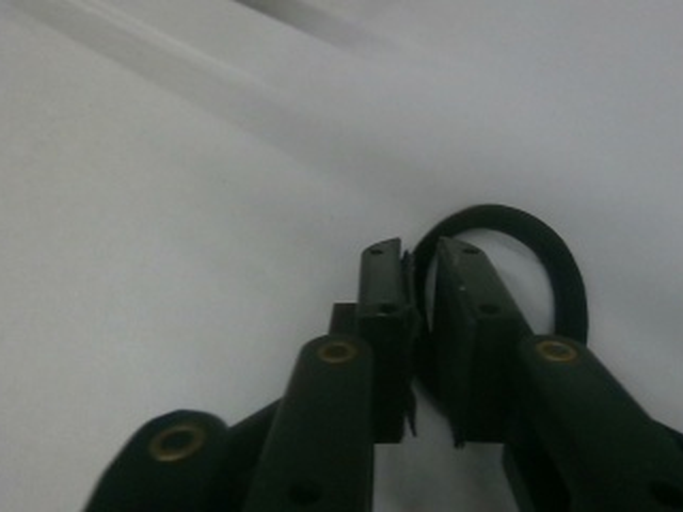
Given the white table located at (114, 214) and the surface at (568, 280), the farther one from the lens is the white table located at (114, 214).
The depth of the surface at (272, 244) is 125 mm.
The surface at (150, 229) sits 130 mm from the camera.
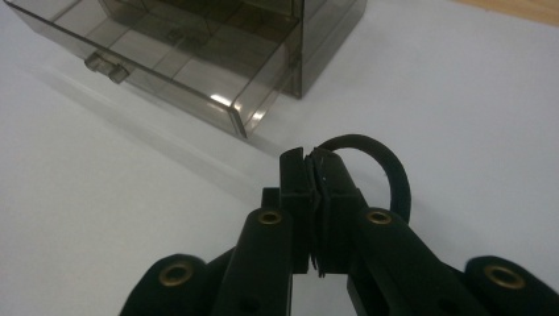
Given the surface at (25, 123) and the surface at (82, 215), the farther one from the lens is the surface at (25, 123).
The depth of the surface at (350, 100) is 236 mm.
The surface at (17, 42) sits 297 mm from the camera.
